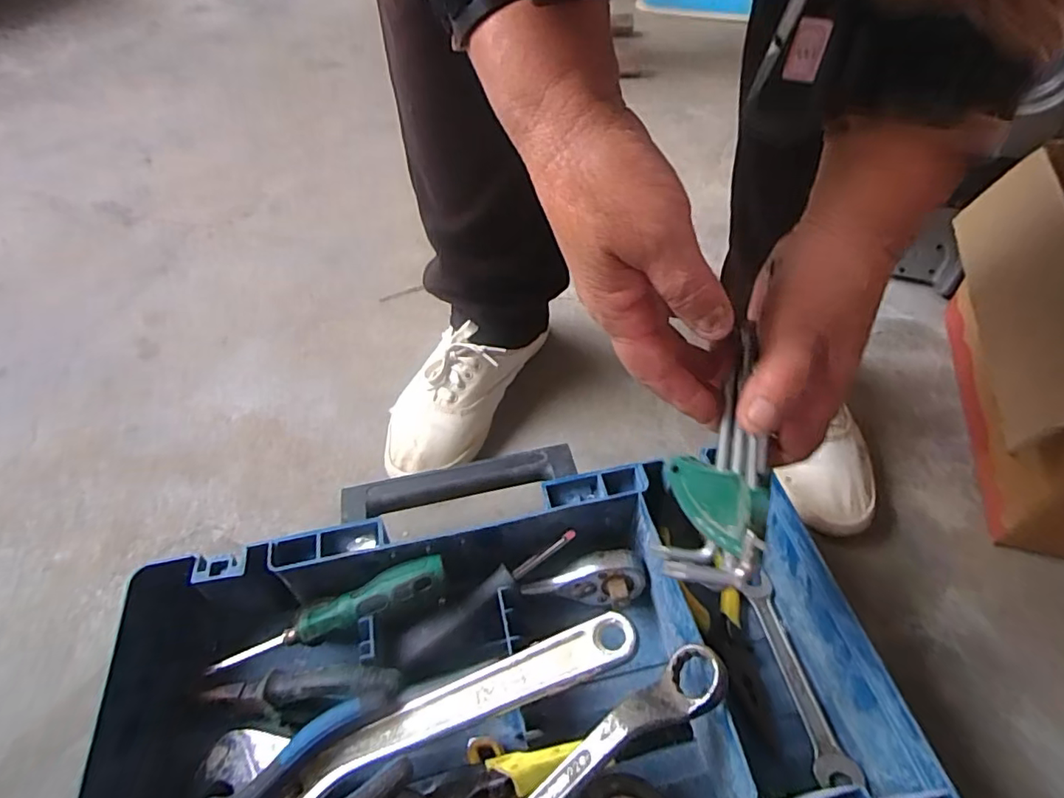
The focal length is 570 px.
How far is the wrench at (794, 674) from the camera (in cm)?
39.9
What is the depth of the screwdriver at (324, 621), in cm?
39.2
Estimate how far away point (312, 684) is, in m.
0.354
